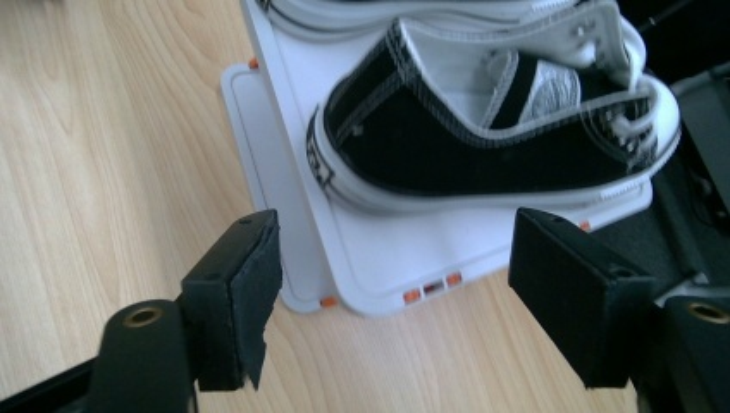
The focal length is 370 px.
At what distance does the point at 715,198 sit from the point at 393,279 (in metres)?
2.167

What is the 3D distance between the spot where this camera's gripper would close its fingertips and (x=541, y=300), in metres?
0.043

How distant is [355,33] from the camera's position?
0.209 m

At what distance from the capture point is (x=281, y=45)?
0.640ft

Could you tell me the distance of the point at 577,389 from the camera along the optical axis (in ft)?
1.397

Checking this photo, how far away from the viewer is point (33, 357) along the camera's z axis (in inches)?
10.18

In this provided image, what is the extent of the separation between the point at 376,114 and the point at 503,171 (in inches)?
2.65

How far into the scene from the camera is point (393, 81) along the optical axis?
0.133m

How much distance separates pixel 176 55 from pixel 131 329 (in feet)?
1.158

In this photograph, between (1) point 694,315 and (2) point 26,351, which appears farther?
(2) point 26,351

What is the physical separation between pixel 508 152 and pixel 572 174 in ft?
0.152

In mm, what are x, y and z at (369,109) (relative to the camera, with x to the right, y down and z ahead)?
(2, -37, 140)

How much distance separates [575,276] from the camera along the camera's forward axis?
0.245 feet

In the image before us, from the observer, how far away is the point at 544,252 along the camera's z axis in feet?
0.281

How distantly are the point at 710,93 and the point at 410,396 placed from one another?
1889 millimetres

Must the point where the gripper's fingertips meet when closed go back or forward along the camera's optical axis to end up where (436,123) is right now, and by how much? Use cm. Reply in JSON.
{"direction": "forward", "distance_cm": 3.1}

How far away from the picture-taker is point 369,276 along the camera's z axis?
0.587 feet

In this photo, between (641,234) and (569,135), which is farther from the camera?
(641,234)

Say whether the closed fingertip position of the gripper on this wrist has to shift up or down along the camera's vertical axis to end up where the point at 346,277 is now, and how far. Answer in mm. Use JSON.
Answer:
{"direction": "down", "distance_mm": 25}

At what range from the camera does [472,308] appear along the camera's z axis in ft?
1.311

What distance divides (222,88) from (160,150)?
80 mm

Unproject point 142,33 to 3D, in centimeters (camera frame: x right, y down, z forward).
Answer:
(-20.2, -15.9, 33.9)

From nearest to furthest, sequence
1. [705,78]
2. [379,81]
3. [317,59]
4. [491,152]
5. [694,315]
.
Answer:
1. [694,315]
2. [379,81]
3. [491,152]
4. [317,59]
5. [705,78]

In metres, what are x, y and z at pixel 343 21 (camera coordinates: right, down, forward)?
(-0.011, -0.099, 0.198)

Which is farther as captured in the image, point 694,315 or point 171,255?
point 171,255

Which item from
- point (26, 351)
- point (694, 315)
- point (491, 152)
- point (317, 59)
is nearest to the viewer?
point (694, 315)

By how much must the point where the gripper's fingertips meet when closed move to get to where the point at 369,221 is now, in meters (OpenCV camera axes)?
(-0.006, -0.002, 0.073)
